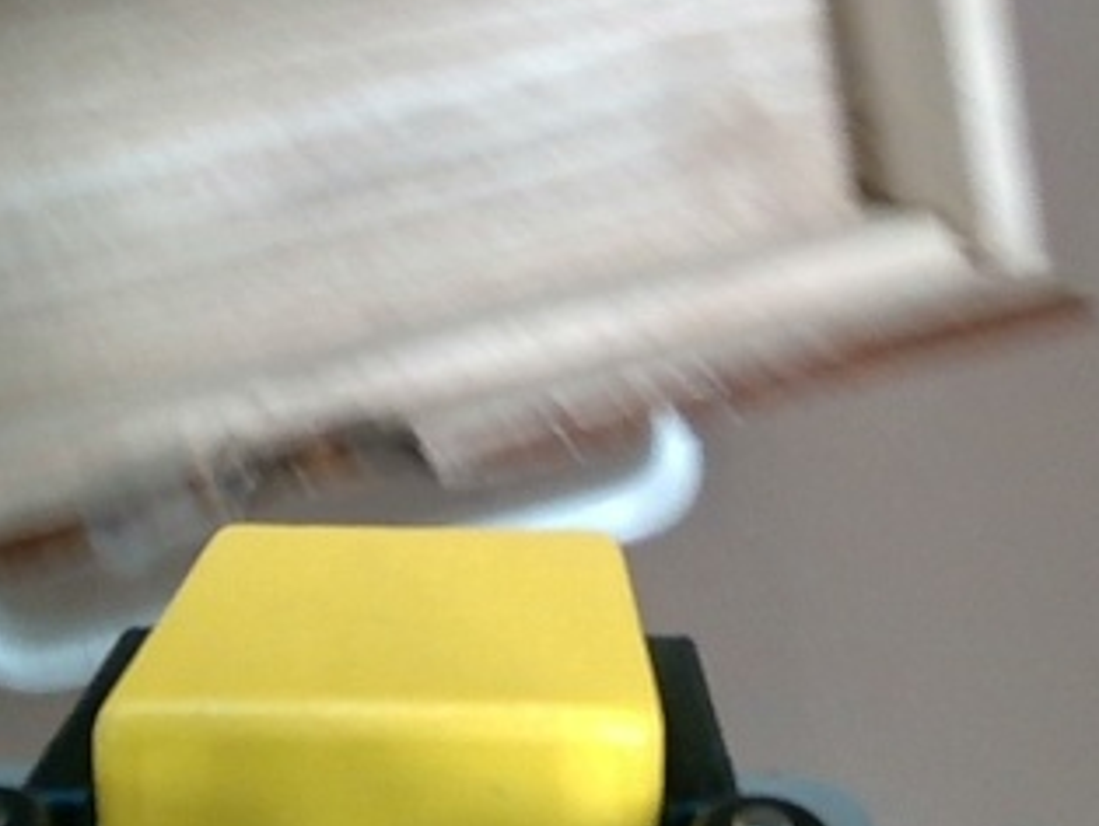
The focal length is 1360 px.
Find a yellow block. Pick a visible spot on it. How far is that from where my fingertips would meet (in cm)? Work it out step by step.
Where the fingertips would meet: pixel (416, 708), depth ≈ 16.4 cm
Yellow block: pixel (376, 750), depth ≈ 12.3 cm
Forward = object depth - fingertip depth = 12.3 - 16.4 = -4.1 cm
Right of the fingertips ≈ -0.1 cm
Down from the fingertips ≈ -1.1 cm
Straight-line distance = √(forward² + right² + down²) = √((-4.1)² + (-0.1)² + (-1.1)²) = 4.2 cm
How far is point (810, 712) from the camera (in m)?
0.488
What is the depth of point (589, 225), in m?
0.332
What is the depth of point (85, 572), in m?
0.299
